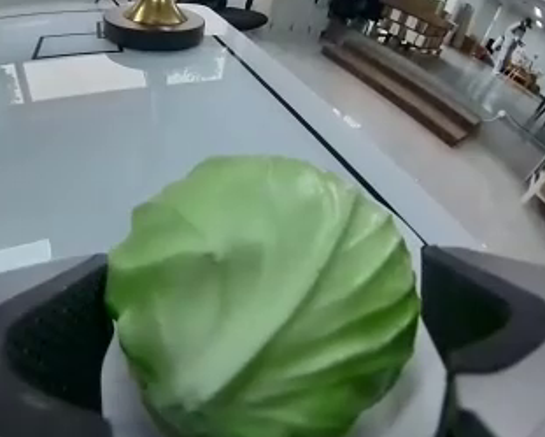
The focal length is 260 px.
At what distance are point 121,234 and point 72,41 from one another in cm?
26.0

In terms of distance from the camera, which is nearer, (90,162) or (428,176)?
(90,162)

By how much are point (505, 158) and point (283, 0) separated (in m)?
2.81

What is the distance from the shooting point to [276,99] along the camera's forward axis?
9.12 inches

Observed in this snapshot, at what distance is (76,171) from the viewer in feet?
0.44

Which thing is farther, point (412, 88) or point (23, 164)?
point (412, 88)

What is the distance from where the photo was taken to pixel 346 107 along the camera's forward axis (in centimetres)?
191.7

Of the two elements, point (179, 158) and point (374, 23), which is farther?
point (374, 23)

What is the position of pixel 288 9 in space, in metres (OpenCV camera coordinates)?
(0.191, -2.177, 2.214)

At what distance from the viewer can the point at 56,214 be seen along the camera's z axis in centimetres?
11.8

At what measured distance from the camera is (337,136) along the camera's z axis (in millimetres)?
219

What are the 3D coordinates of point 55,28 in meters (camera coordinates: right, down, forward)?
(-0.277, -0.212, 0.212)

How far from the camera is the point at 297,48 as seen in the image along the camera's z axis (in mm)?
2452

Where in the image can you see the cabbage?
(261, 304)

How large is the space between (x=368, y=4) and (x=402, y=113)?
69.23 inches

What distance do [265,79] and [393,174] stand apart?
15.9 centimetres

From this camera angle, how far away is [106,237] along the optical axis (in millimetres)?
121

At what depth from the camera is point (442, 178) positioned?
166.9cm
